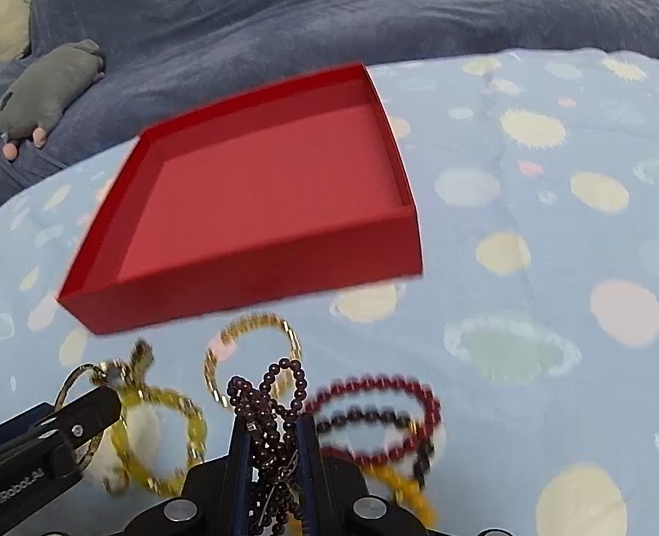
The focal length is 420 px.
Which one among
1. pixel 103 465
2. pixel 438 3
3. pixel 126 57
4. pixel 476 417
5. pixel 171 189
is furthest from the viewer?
pixel 126 57

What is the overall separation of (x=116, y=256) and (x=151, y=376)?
13.3cm

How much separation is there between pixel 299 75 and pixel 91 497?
0.865 meters

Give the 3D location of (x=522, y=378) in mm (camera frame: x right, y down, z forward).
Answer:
(96, 51, 185)

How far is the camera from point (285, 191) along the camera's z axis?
334 millimetres

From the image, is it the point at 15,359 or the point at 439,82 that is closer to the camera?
the point at 15,359

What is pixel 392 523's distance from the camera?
65 millimetres

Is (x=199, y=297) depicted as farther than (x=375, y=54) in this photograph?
No

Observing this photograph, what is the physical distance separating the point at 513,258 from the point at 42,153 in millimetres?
1196

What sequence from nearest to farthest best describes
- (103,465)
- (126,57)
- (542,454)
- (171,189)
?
(542,454) → (103,465) → (171,189) → (126,57)

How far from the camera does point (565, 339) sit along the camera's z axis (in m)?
0.192

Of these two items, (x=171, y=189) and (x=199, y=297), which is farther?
(x=171, y=189)

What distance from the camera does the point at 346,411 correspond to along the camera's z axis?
196mm

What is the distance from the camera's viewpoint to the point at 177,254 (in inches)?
12.47

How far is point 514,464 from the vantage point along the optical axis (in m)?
0.158

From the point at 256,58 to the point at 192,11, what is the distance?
1.643 feet

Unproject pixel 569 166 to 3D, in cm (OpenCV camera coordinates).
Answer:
(18.7, -8.4, 28.0)

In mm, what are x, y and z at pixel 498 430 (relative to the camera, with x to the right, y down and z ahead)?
(80, 71, 171)

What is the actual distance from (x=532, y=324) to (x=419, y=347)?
0.063 m

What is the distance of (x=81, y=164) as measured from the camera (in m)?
0.553

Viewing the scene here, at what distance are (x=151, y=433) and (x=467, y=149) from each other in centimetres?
30.8

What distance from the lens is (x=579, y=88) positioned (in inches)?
14.12

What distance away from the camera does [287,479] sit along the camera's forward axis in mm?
108
